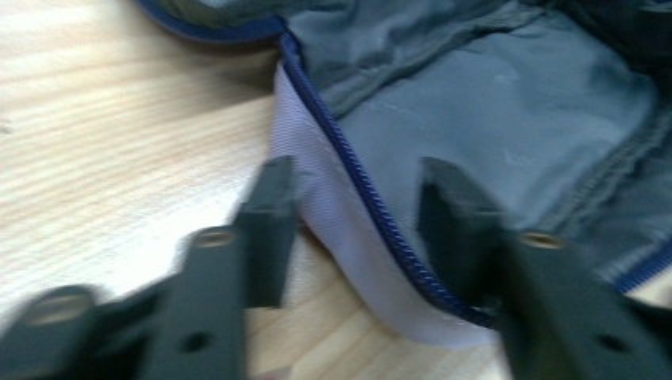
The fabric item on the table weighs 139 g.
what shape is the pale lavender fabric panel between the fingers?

It's a long, narrow strip that curves at its lower end.

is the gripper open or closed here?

Open, fingers apart

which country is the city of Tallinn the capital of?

Estonia

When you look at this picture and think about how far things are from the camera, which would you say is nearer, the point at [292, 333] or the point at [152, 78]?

the point at [292, 333]

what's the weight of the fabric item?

The fabric item weighs 139 g.

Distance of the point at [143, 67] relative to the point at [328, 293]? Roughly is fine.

0.11 m

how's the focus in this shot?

It's soft overall, with the gripper fingers noticeably blurry.

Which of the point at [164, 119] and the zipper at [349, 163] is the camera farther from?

the point at [164, 119]

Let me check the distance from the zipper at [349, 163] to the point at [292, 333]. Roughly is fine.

0.06 m

